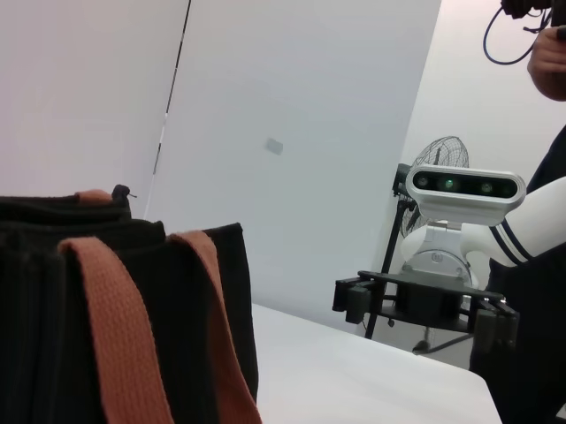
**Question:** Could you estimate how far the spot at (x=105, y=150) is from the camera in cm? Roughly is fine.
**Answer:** Roughly 81 cm.

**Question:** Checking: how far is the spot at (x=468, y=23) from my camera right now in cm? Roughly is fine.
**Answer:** 201 cm.

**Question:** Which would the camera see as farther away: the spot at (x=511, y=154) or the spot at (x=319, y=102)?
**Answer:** The spot at (x=511, y=154) is further away.

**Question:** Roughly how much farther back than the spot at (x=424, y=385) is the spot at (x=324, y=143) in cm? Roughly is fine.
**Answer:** Just about 18 cm.

